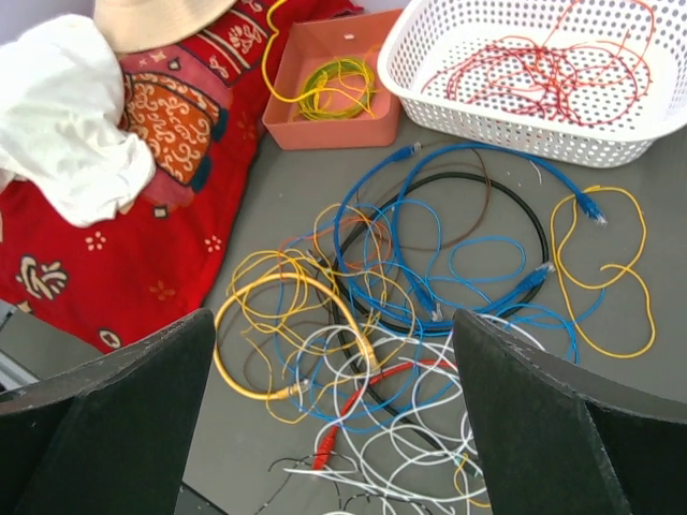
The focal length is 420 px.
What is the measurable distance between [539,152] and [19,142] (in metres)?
0.607

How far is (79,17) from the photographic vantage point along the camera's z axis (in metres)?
0.550

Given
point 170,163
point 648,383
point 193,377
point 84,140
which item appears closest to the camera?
point 193,377

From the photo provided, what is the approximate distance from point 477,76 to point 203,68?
0.378 metres

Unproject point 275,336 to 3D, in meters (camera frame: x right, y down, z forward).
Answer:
(-0.084, 0.093, 0.518)

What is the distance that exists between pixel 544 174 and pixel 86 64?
58.5 centimetres

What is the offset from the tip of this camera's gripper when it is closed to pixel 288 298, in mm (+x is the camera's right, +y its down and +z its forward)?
(-66, 28, 386)

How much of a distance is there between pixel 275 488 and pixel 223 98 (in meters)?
0.492

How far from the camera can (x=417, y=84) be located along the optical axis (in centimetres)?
60.7

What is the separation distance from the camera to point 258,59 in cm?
60.4

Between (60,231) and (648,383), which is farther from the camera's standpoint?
(60,231)

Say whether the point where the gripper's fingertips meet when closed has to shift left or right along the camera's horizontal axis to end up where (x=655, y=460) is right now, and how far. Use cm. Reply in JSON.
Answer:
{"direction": "right", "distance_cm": 4.5}

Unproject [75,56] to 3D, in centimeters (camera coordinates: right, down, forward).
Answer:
(-33.7, -25.8, 52.3)

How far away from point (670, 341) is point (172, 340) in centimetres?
46.4

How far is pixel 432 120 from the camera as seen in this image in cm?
54.6

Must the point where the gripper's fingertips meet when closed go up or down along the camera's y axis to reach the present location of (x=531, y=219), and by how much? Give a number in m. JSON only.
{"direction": "up", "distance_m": 0.069}

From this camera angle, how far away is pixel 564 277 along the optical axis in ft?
1.479

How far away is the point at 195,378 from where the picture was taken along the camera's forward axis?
127 millimetres

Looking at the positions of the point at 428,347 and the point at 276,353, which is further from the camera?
the point at 276,353

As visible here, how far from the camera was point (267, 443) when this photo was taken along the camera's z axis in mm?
468

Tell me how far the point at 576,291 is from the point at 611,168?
6.30 inches

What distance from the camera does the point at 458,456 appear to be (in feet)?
1.323

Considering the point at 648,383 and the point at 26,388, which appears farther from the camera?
the point at 648,383

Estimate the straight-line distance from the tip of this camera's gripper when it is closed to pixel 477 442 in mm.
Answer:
60

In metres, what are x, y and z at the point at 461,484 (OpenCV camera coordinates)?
(0.112, 0.213, 0.397)

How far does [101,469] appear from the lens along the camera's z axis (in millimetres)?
77

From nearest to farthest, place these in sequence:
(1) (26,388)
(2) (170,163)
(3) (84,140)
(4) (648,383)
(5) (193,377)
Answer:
(1) (26,388) → (5) (193,377) → (4) (648,383) → (3) (84,140) → (2) (170,163)
